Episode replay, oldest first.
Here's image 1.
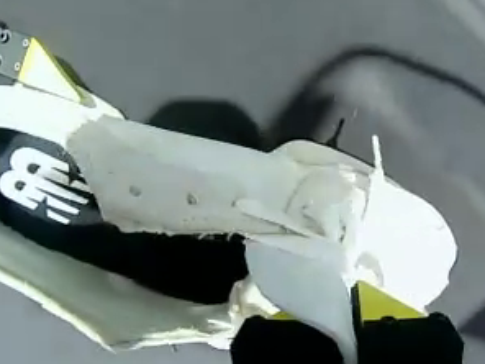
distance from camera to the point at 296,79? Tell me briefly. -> Estimated at 19.6cm.
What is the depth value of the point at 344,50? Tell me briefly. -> Depth: 19.5cm.
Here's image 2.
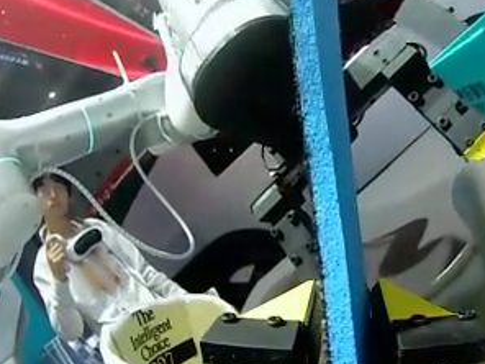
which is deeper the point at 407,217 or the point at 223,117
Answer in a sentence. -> The point at 407,217 is further.
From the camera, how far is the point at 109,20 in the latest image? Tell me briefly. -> Depth: 549.3cm.
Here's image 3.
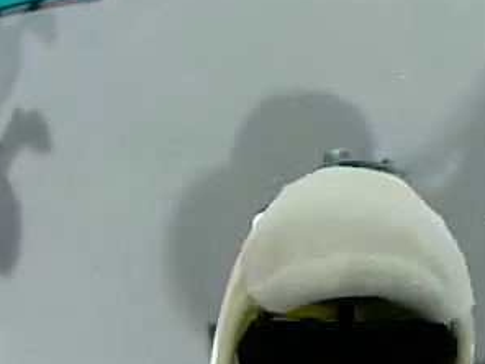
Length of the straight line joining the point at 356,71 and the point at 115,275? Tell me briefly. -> Best guess: 18.2cm.
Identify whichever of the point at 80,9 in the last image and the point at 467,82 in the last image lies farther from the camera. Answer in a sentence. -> The point at 80,9 in the last image is further away.
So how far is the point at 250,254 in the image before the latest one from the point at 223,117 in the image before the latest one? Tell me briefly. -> Approximately 268.6cm.
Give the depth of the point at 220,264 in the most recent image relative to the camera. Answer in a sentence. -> I'd estimate 17.9cm.
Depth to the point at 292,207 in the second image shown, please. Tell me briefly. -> Somewhere near 20.1cm.
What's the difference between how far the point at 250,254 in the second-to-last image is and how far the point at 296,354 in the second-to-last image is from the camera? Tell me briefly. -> Roughly 270.8cm.
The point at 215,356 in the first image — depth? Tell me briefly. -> Roughly 22.2cm from the viewpoint.
